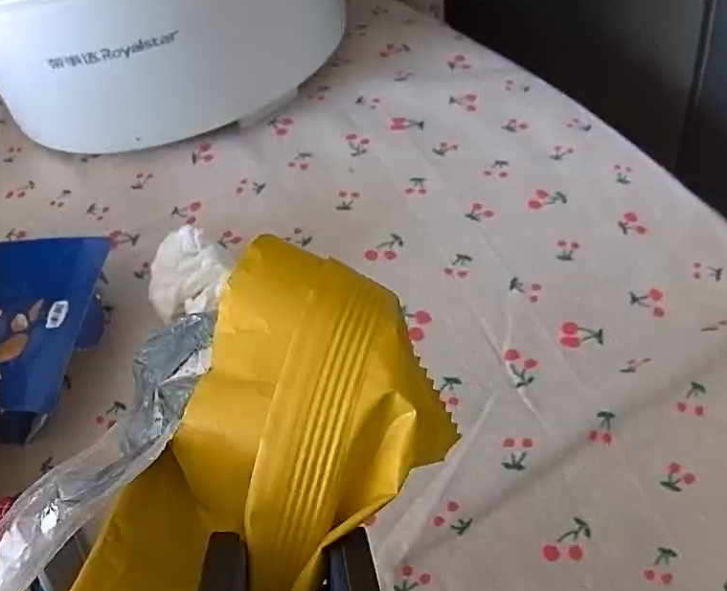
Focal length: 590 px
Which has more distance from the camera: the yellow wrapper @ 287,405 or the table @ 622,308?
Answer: the table
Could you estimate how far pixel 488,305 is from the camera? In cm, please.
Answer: about 27.8 centimetres
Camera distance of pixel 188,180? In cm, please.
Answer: about 34.8 centimetres
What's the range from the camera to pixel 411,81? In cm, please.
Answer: about 38.1 centimetres
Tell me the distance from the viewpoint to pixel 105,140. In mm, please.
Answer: about 347 millimetres
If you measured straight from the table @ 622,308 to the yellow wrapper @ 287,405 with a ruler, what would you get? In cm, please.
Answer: about 19.4 centimetres
